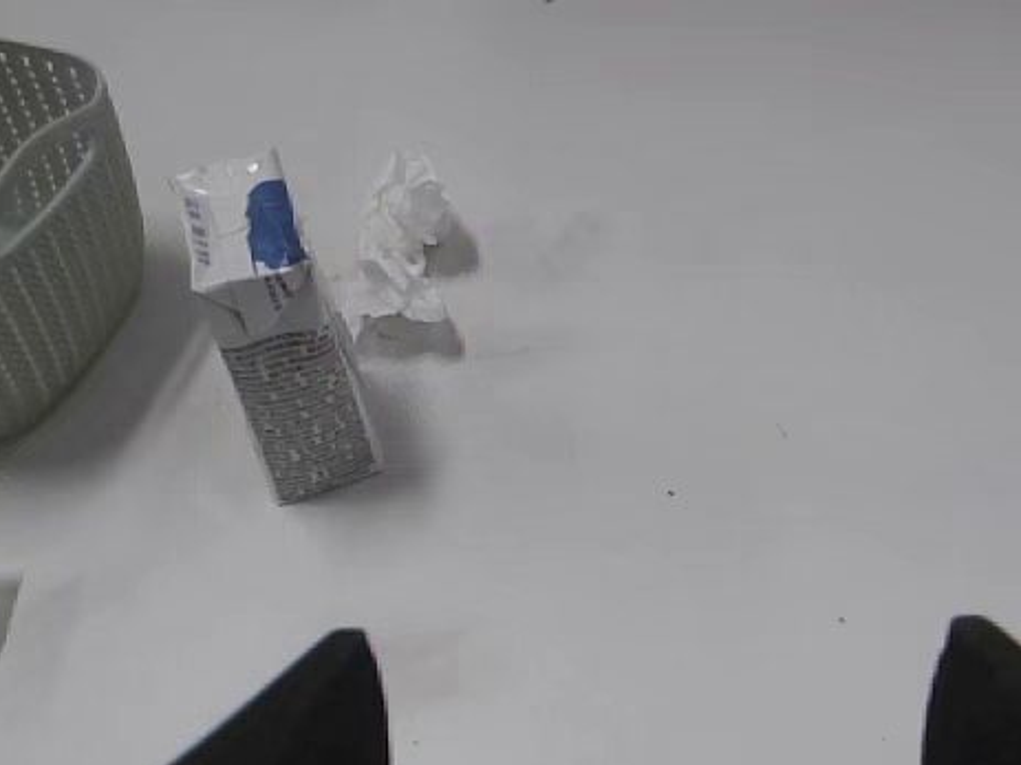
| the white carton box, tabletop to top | 10.2 cm |
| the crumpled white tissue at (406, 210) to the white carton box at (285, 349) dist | 12.4 cm |
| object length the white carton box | 11.3 cm |
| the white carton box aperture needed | 3.4 cm |
